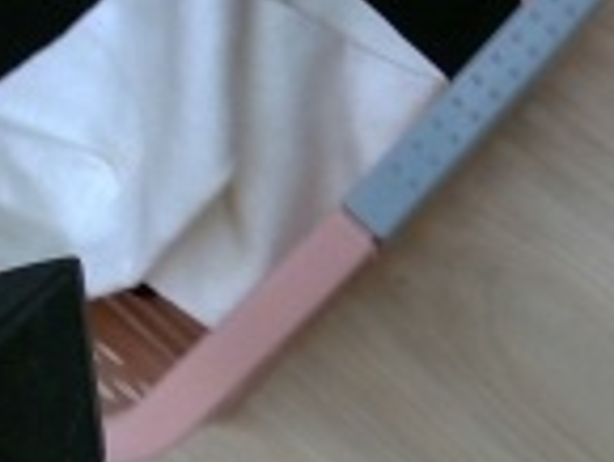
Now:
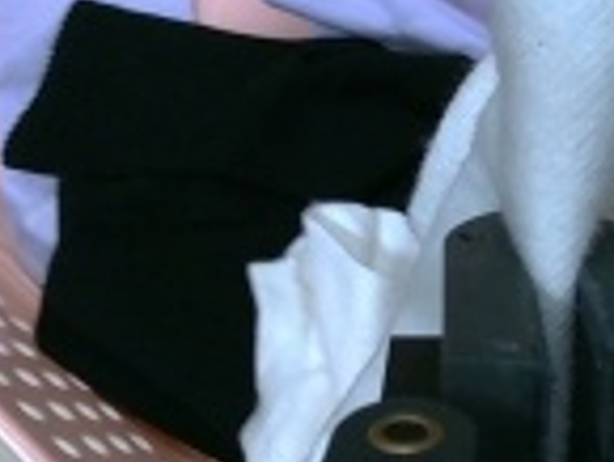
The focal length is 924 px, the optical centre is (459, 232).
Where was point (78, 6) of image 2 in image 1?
out of view
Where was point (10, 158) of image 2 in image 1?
out of view
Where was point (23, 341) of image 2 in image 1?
out of view
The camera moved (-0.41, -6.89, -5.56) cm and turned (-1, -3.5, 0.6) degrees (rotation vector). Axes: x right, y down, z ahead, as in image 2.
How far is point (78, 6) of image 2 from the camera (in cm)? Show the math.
Match in image 1: out of view, so can't triangulate
Estimated depth ≈ 34.4 cm
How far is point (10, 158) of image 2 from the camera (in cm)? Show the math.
Match in image 1: out of view, so can't triangulate
Estimated depth ≈ 32.6 cm
